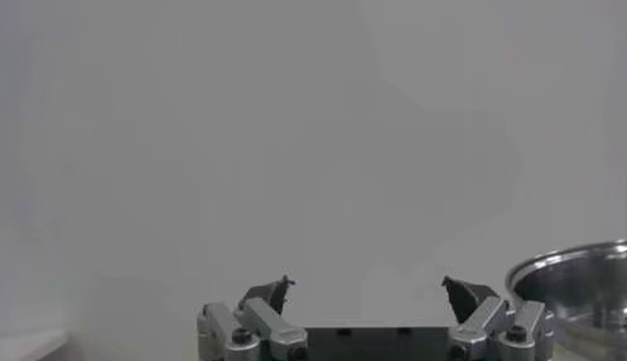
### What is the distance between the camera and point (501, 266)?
about 61.3 centimeters

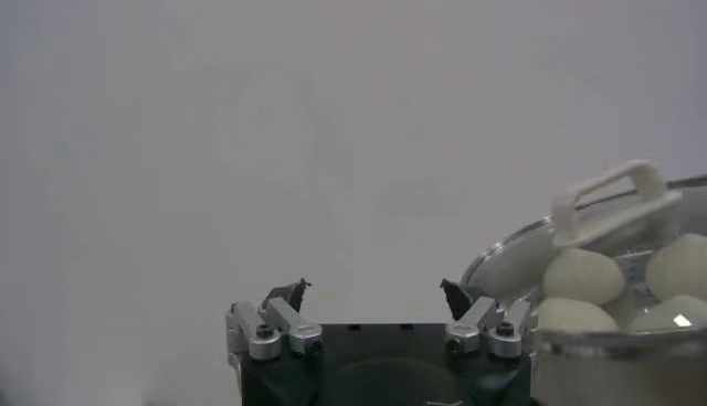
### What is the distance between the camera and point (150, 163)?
about 61.8 centimeters

